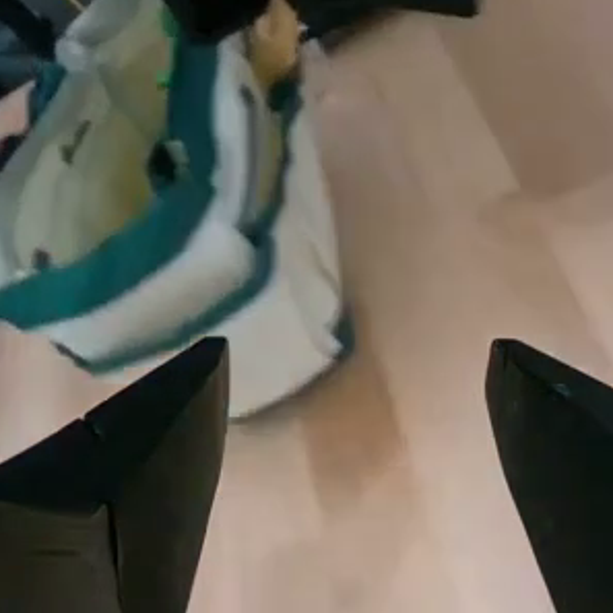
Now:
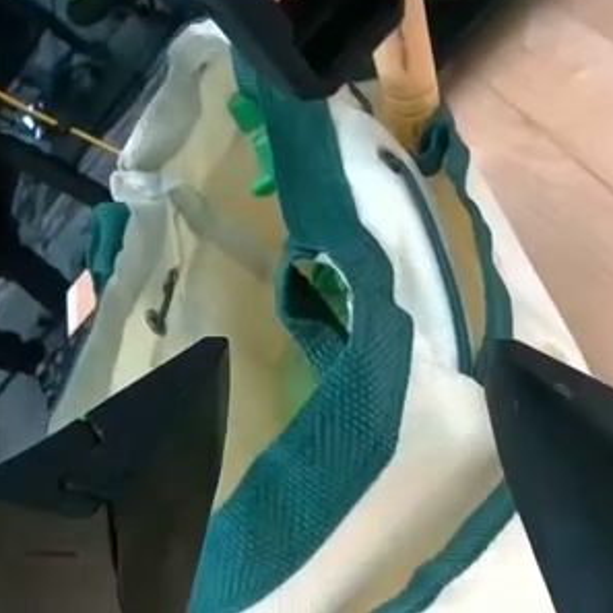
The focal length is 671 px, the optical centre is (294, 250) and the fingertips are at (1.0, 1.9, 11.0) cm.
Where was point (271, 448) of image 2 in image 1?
[118, 231]
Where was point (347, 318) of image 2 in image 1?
[180, 180]
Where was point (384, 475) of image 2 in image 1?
[170, 268]
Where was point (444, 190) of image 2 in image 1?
[275, 124]
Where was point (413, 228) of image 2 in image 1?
[240, 141]
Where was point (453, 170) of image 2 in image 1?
[286, 112]
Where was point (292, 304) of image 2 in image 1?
[153, 164]
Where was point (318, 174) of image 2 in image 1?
[195, 91]
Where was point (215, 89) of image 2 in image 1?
[152, 0]
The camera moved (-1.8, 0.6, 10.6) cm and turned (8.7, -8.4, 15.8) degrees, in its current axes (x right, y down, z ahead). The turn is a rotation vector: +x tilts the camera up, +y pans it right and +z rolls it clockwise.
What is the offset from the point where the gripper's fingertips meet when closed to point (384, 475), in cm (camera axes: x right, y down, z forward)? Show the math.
In image 1: (170, 268)
Lens distortion: small
Without the rotation = (170, 268) rotated by (-8.7, 8.4, -15.8) degrees = (291, 389)
Shift in x = 291 - 384 = -93 px
Pixels from centre = 291 - 294 = -3 px
Depth = (focal length * move right - pixels from centre * move ahead) / shift = (671 * (-1.8) - (-3) * 10.6) / (-93) = (-1207.8 - (-31.8)) / (-93) = -1176 / (-93) = 12.6 cm
Right of the camera = (x - centre x) * depth / focal length = (384 - 294) * 12.6 / 671 = 1.7 cm
Down from the camera = (y - centre y) * depth / focal length = (475 - 250) * 12.6 / 671 = 4.2 cm
Offset = (right, down, depth) - fingertips = (1.7, 4.2, 12.6) - (1.0, 1.9, 11.0) = (0.7, 2.3, 1.6) cm
Would the fingertips close on that exact spot? no
